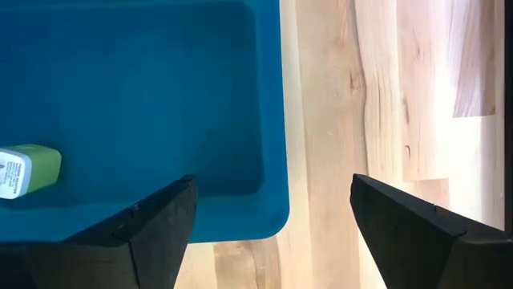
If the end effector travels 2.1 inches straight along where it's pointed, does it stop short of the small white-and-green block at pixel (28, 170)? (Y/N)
Y
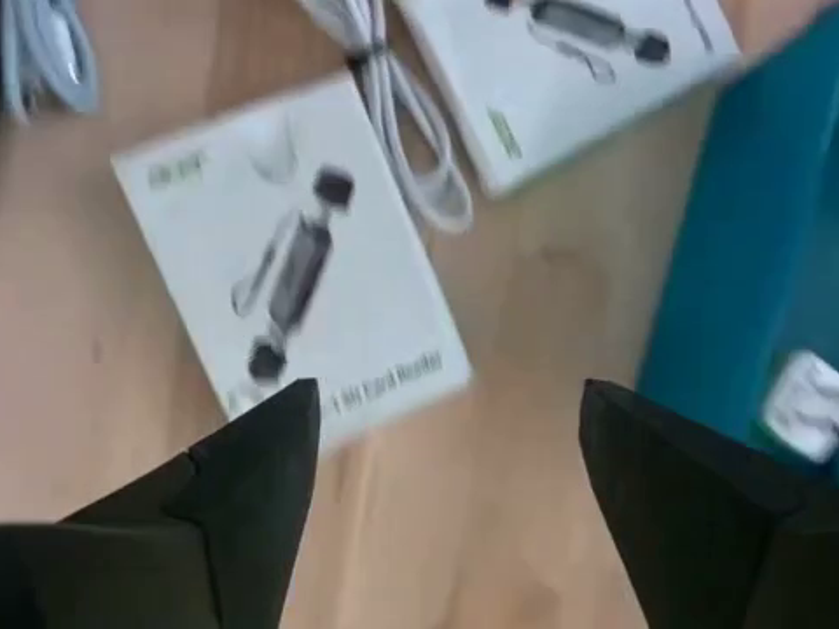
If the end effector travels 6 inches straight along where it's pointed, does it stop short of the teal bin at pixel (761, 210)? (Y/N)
N
